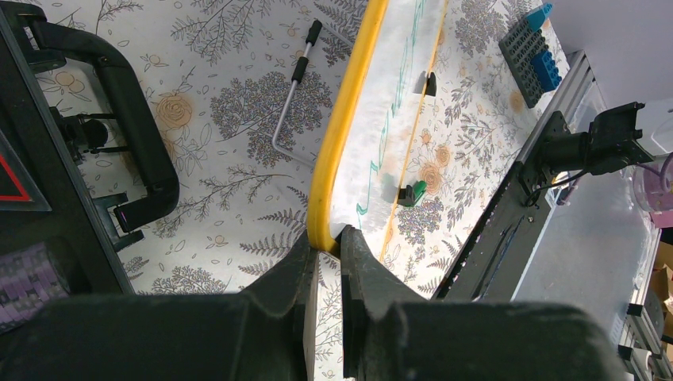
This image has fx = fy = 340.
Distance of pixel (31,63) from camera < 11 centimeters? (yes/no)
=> no
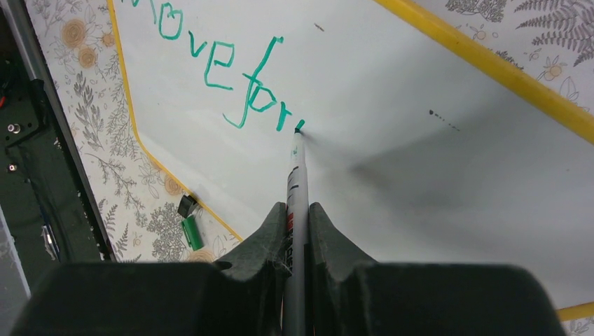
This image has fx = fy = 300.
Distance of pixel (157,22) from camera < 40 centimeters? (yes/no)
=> yes
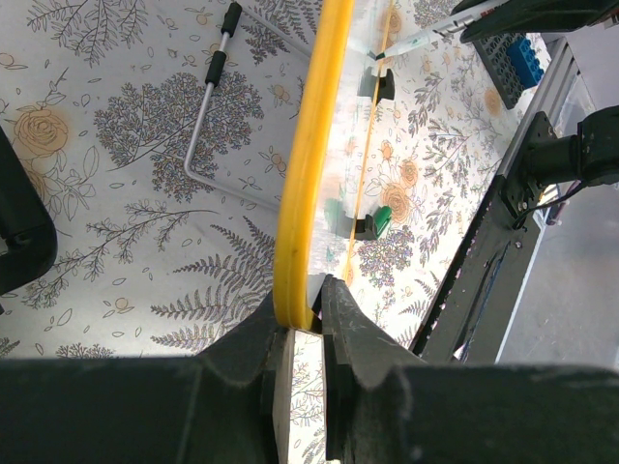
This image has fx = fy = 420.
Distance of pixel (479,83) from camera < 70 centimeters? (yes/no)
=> yes
